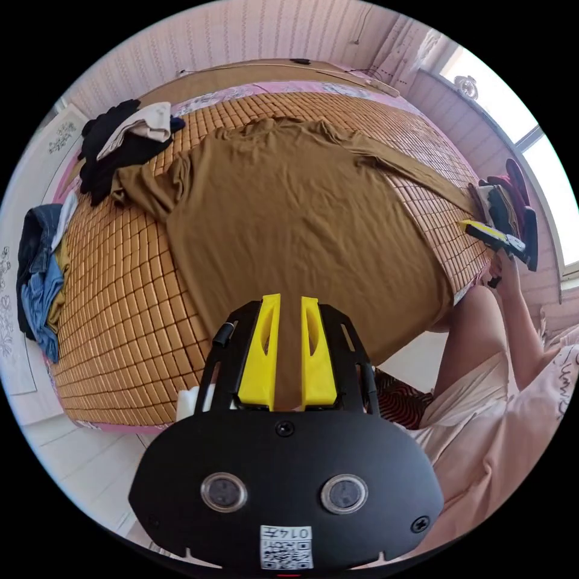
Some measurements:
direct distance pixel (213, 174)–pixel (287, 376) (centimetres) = 39.0
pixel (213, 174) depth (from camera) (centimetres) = 26.4
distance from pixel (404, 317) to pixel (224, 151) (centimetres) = 49.6
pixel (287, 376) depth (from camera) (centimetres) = 23.3
